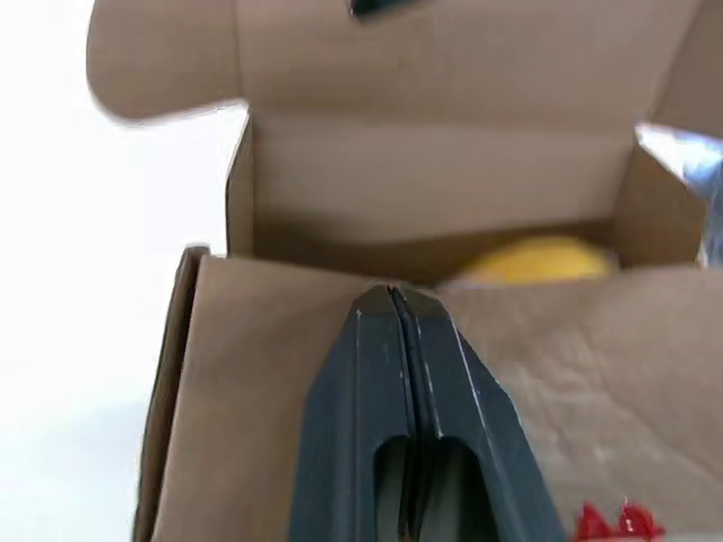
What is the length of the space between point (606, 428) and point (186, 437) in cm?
8.8

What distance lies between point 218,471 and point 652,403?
9.6 cm

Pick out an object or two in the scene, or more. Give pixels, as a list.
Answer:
- red tape (616, 525)

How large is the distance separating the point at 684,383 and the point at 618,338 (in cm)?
1.8

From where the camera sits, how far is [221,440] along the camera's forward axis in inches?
3.14

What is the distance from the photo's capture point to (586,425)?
9.8 centimetres

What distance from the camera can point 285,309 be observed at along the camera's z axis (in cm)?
9.6

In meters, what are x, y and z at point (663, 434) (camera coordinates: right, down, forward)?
(0.068, 0.037, 0.099)

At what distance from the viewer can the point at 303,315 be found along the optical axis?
0.096 metres

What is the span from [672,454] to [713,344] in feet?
0.113

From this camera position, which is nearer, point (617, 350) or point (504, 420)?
point (504, 420)

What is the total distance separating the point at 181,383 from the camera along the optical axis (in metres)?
0.086

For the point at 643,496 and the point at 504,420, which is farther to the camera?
the point at 643,496

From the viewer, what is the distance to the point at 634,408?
0.332 feet

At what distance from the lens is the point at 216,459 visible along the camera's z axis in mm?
78

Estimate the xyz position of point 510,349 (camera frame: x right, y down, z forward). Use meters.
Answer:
(0.036, 0.018, 0.106)

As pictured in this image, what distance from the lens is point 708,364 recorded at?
0.109 m
